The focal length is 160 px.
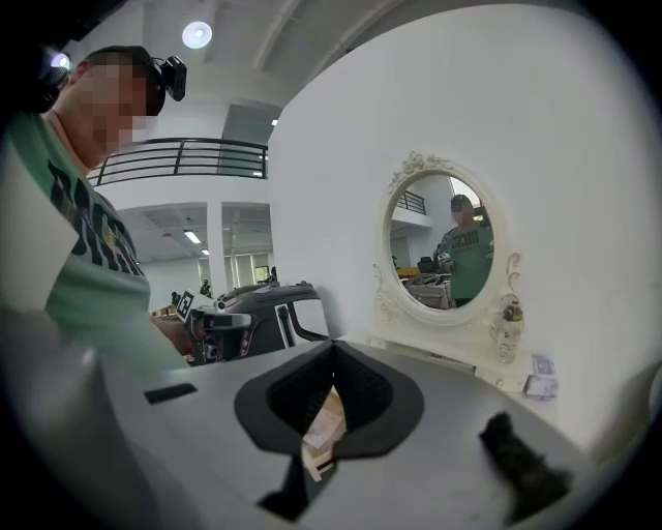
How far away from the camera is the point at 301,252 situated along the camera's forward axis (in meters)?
1.596

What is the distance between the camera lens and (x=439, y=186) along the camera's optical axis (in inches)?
20.39

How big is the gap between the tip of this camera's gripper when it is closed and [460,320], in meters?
0.631

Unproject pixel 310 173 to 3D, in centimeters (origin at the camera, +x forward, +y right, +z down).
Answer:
(128.5, -20.6, -81.7)

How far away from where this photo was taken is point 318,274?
1.355m

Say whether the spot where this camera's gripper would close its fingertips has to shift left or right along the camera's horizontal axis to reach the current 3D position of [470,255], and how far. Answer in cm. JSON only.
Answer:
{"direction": "right", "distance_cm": 50.5}

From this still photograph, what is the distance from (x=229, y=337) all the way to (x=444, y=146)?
88.5 centimetres

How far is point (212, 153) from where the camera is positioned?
6.821ft

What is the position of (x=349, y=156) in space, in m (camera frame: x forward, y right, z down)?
(0.872, 0.097, -0.677)

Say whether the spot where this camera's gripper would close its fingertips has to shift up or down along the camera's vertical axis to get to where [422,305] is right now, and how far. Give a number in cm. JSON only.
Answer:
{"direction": "down", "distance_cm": 13.3}

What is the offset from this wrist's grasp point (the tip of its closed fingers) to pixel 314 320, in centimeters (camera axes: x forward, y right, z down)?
(88.7, -11.6, 31.8)

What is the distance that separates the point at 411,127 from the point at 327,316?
1.365m

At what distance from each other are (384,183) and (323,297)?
38.78 inches

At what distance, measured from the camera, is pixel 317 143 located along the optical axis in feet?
3.815

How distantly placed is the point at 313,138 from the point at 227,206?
1899 millimetres

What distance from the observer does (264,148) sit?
261.9cm

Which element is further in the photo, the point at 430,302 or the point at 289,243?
the point at 289,243

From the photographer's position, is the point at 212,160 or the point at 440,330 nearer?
the point at 440,330

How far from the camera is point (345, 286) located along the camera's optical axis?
41.38 inches

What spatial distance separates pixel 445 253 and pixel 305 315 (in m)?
0.823

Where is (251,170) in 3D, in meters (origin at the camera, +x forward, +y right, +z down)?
(2.471, -1.527, -1.754)

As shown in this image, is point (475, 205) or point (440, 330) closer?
point (475, 205)

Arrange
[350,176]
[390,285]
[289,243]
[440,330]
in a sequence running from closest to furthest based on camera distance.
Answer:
[440,330]
[390,285]
[350,176]
[289,243]

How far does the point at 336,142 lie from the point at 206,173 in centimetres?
253.8

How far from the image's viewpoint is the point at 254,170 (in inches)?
98.38

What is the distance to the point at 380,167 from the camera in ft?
2.302

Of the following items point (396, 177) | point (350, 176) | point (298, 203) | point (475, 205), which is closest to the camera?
point (475, 205)
